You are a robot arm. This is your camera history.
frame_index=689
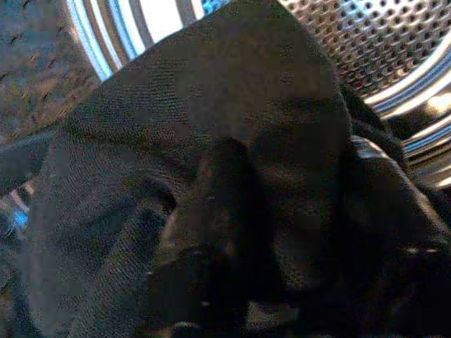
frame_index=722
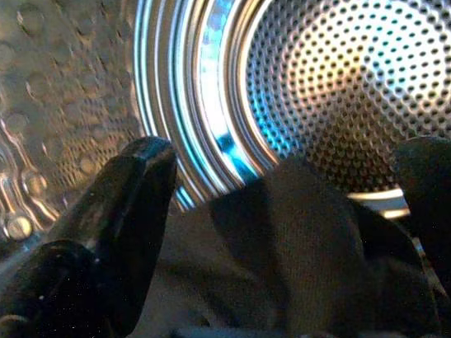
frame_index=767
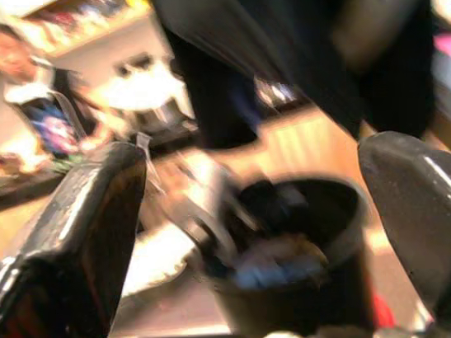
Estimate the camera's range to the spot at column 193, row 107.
~51.3 centimeters

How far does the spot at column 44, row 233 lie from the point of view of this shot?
~5.9 centimeters

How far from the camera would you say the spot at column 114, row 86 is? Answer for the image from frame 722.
~44.9 centimeters

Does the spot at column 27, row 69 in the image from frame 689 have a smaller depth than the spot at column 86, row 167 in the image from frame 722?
yep

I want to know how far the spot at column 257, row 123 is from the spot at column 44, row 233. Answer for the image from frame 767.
~50.9 centimeters

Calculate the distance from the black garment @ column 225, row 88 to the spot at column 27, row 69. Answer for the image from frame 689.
~34.8 centimeters

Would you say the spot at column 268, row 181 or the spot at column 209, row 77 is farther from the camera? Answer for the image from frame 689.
the spot at column 209, row 77

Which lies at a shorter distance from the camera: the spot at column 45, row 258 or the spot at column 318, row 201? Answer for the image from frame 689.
the spot at column 318, row 201

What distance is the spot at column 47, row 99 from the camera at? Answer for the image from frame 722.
~38.6 centimeters

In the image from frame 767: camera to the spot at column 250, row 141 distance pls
~54.7 centimeters

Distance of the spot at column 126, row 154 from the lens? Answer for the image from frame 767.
~8.5 centimeters

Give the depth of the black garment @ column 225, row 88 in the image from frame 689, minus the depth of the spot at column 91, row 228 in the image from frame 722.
2.8 centimeters

